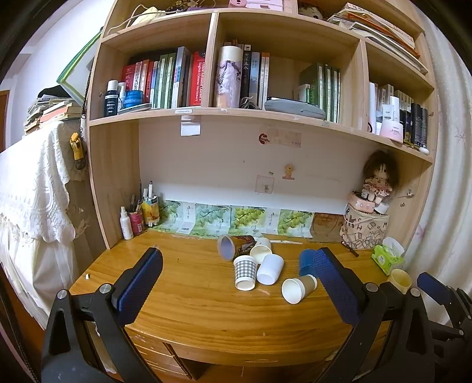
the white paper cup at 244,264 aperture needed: 5.8 cm.
